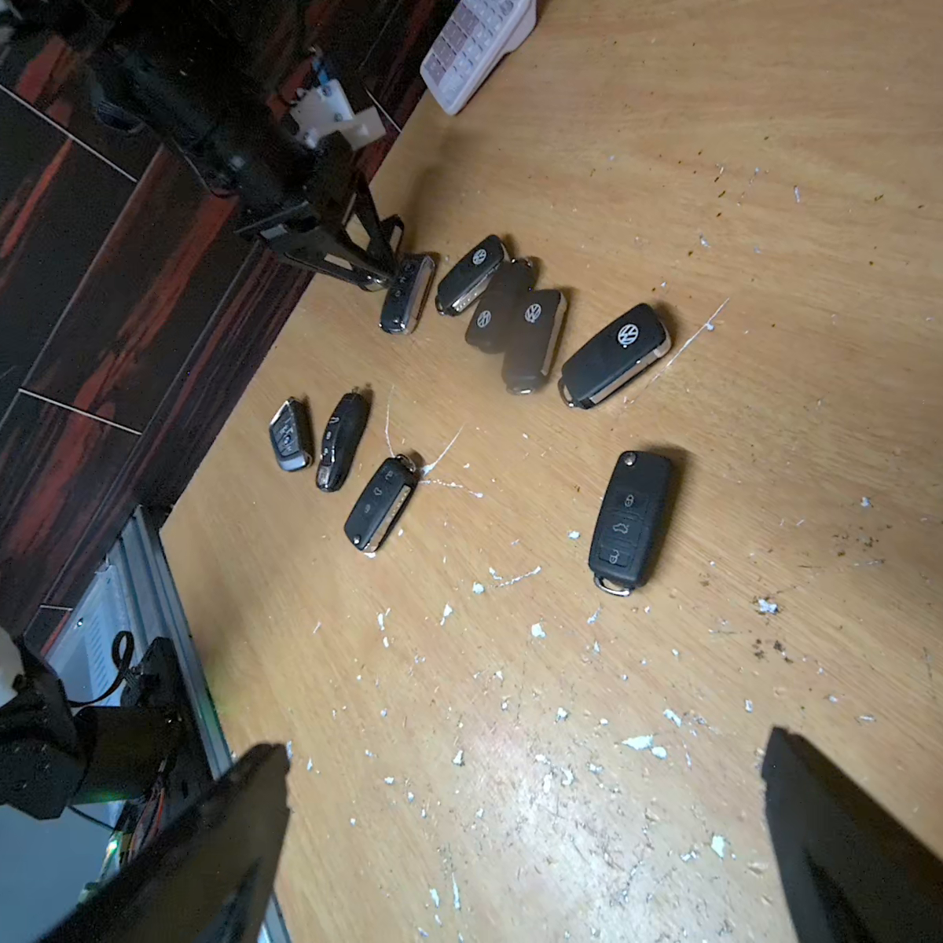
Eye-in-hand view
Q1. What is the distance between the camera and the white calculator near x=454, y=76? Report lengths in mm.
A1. ~519mm.

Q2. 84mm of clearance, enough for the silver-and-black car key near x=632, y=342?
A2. Yes.

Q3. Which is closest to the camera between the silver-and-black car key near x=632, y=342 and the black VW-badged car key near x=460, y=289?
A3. The silver-and-black car key.

